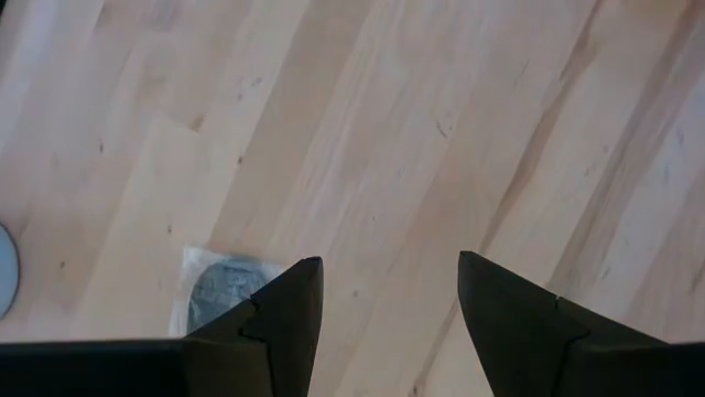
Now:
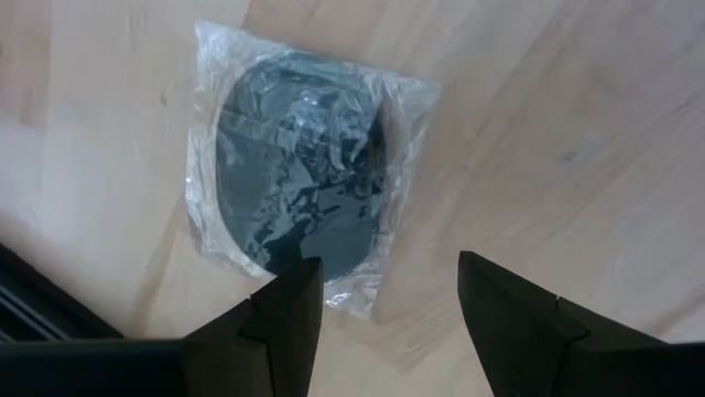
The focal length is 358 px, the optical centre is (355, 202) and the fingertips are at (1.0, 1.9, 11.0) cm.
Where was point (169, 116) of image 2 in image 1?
[162, 294]
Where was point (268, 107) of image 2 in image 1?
[217, 285]
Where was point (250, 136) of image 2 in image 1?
[207, 300]
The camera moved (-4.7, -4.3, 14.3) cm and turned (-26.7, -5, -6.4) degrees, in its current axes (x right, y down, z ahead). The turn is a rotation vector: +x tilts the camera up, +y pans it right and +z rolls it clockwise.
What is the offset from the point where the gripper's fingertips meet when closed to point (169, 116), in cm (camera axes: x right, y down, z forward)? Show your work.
Match in image 1: (162, 294)
Lens distortion: small
Corrected for the turn = (162, 294) rotated by (26.7, 5, 6.4) degrees = (201, 104)
Shift in x = 201 - 169 = 32 px
Pixels from centre = 201 - 355 = -154 px
Depth = (focal length * move right - pixels from centre * move ahead) / shift = (358 * (-4.7) - (-154) * 14.3) / 32 = (-1682.6 - (-2202.2)) / 32 = 519.6 / 32 = 16.2 cm
Right of the camera = (x - centre x) * depth / focal length = (169 - 355) * 16.2 / 358 = -8.4 cm
Down from the camera = (y - centre y) * depth / focal length = (116 - 202) * 16.2 / 358 = -3.9 cm
Offset = (right, down, depth) - fingertips = (-8.4, -3.9, 16.2) - (1.0, 1.9, 11.0) = (-9.4, -5.8, 5.2) cm
Would the fingertips close on that exact spot? no
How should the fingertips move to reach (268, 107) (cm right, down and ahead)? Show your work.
Match in image 1: (217, 285)
Lens distortion: small
Corrected for the turn = (217, 285) rotated by (26.7, 5, 6.4) degrees = (252, 101)
Shift in x = 252 - 268 = -16 px
Pixels from centre = 252 - 355 = -103 px
Depth = (focal length * move right - pixels from centre * move ahead) / shift = (358 * (-4.7) - (-103) * 14.3) / (-16) = (-1682.6 - (-1472.9)) / (-16) = -209.7 / (-16) = 13.1 cm
Right of the camera = (x - centre x) * depth / focal length = (268 - 355) * 13.1 / 358 = -3.2 cm
Down from the camera = (y - centre y) * depth / focal length = (107 - 202) * 13.1 / 358 = -3.5 cm
Offset = (right, down, depth) - fingertips = (-3.2, -3.5, 13.1) - (1.0, 1.9, 11.0) = (-4.2, -5.4, 2.1) cm
Would the fingertips close on that exact spot? no
